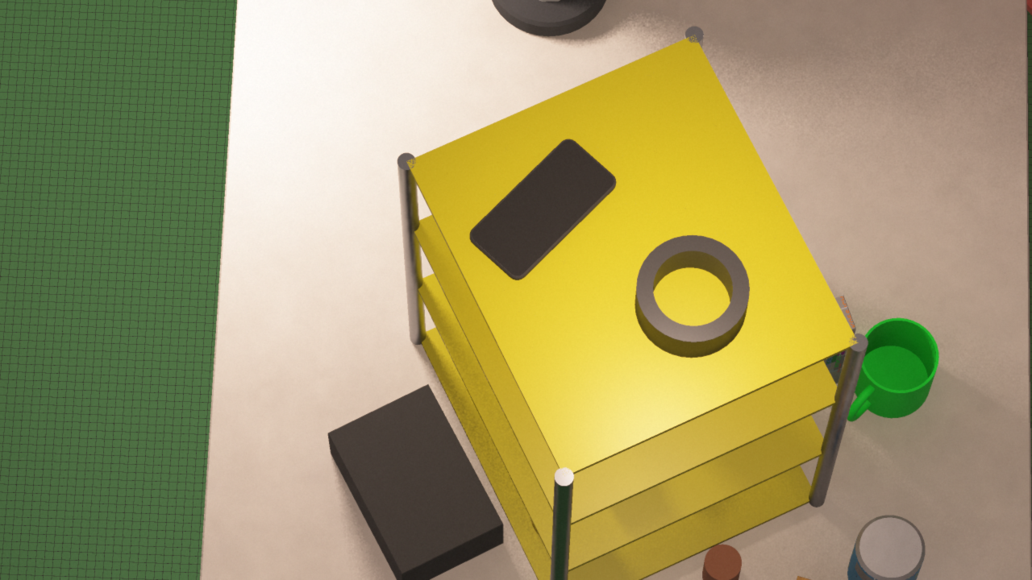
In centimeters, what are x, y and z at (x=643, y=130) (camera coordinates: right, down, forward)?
(12.5, -15.6, 380.8)

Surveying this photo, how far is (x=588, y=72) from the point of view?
440.7cm

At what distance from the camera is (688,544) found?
4216 millimetres

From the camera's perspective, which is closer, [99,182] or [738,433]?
[738,433]

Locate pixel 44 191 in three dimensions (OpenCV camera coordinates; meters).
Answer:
(-0.622, -0.130, 5.129)

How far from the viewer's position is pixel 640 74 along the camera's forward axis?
12.557ft

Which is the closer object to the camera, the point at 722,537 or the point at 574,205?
the point at 574,205

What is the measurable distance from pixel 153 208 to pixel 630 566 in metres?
1.168

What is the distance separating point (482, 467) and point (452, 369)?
0.381 ft

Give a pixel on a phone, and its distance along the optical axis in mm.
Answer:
(543, 209), 3771 mm

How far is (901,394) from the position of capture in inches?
164.99

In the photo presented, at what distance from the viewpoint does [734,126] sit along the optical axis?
12.497 feet

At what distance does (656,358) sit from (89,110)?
162.8 centimetres

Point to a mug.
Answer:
[895, 370]

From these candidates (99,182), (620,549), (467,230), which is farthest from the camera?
(99,182)

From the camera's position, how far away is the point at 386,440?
418.2 cm

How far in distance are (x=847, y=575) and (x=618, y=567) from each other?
24.8cm

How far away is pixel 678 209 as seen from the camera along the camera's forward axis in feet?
12.403

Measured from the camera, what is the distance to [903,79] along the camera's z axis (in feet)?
14.453
